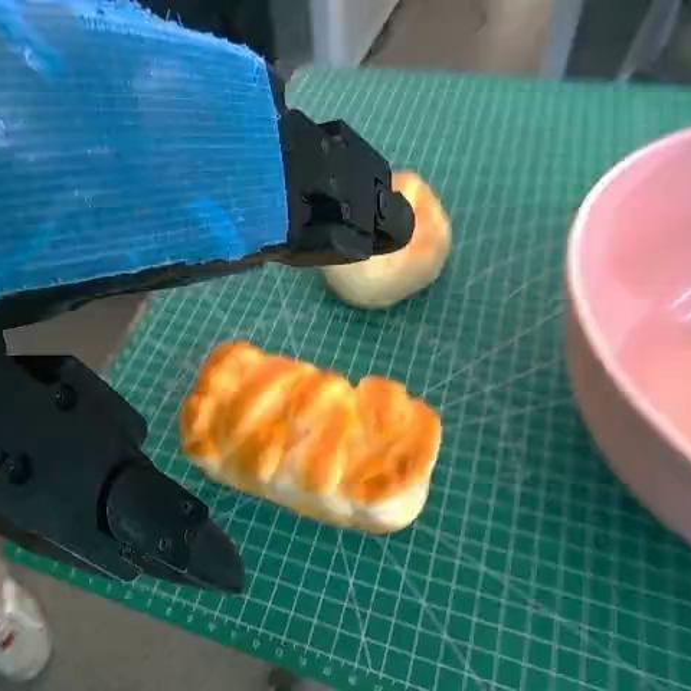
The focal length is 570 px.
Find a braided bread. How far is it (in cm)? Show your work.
Pixel: (314, 451)
Edge pixels: (184, 406), (432, 470)
Span in the image = sqrt((432 - 184)^2 + (470 - 406)^2) = 256 px
True span: about 10.5 cm
Depth = focal length * true span / span in the image = 570 * 10.5 / 256 = 23.4 cm
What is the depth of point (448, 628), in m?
0.215
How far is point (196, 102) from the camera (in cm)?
7.0
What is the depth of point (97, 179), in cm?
6.1
